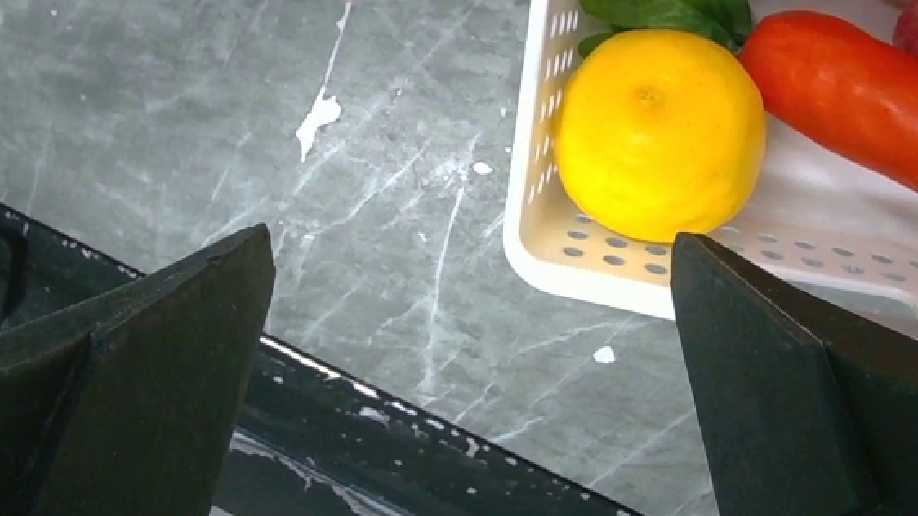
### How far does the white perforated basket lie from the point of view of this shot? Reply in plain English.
The white perforated basket sits about 29.6 cm away.

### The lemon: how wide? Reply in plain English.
Something like 7.1 cm.

